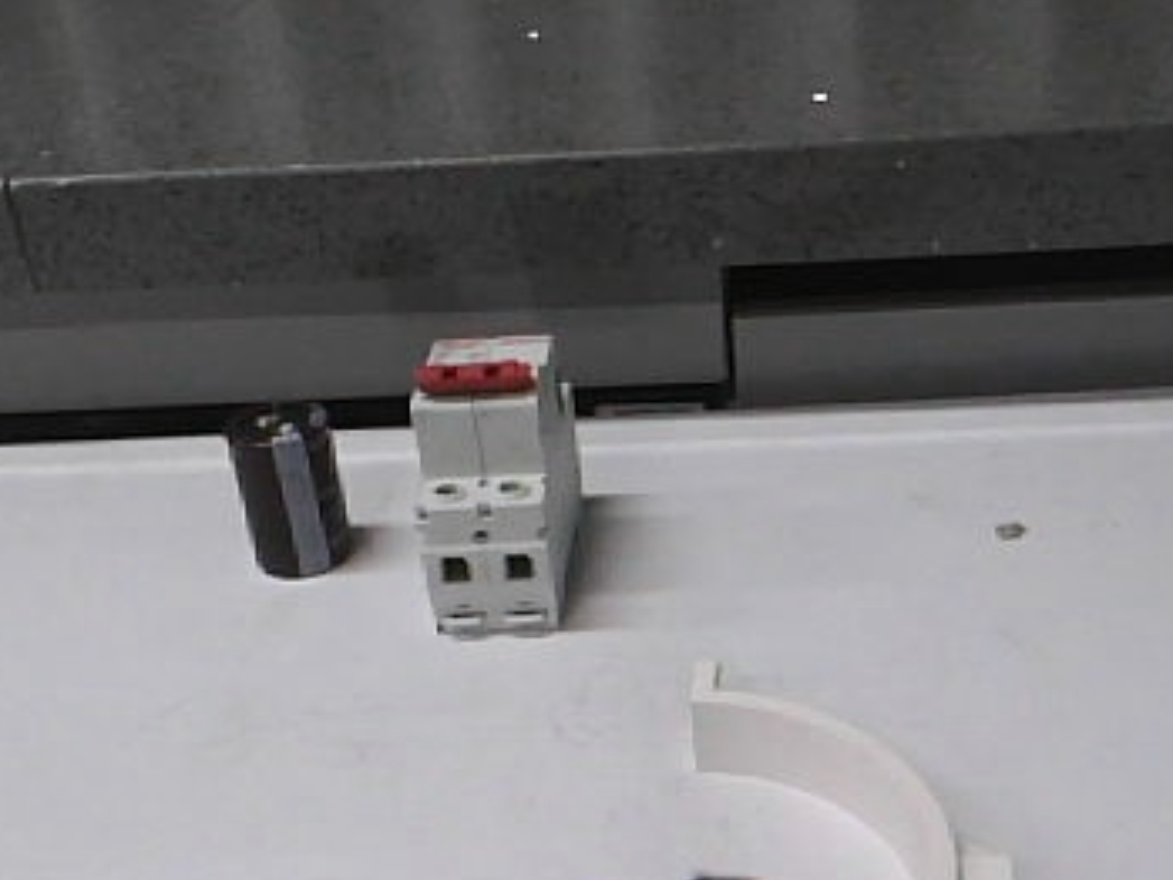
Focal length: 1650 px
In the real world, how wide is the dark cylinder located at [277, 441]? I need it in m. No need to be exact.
0.03
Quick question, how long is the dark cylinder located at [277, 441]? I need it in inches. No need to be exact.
2
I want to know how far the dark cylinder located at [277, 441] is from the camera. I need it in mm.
482
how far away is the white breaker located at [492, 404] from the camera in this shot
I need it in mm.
446
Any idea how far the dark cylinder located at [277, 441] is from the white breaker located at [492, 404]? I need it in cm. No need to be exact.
8
